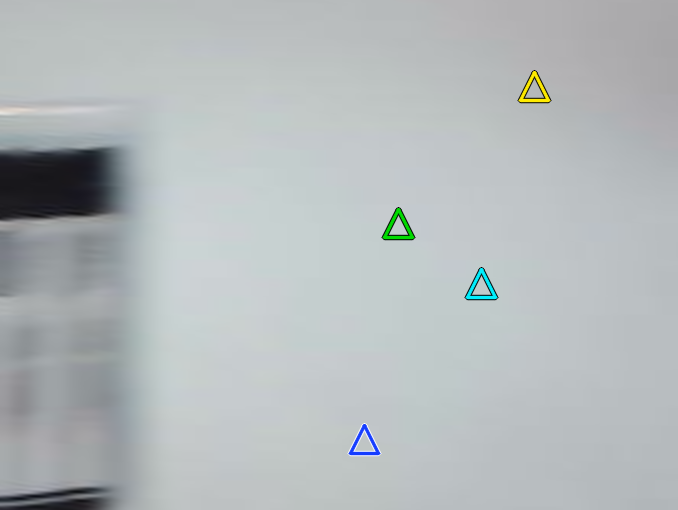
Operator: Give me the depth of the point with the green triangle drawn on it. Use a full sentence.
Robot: The camera is separated from the point with the green triangle drawn on it by 43.3cm.
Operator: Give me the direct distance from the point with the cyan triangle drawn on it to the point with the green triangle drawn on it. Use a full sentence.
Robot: Taking depth into account, the point with the cyan triangle drawn on it and the point with the green triangle drawn on it are 4.1cm apart.
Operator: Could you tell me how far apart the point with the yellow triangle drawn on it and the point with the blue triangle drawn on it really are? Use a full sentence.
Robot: The distance from the point with the yellow triangle drawn on it to the point with the blue triangle drawn on it is 18.9cm.
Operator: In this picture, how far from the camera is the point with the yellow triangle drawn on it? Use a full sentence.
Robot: The estimated depth of the point with the yellow triangle drawn on it from the camera is 48.0cm.
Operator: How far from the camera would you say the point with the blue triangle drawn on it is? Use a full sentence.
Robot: From the lens, the point with the blue triangle drawn on it is about 38.6cm away.
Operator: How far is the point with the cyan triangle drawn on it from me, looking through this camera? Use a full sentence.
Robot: The point with the cyan triangle drawn on it sits 42.6cm from the camera.
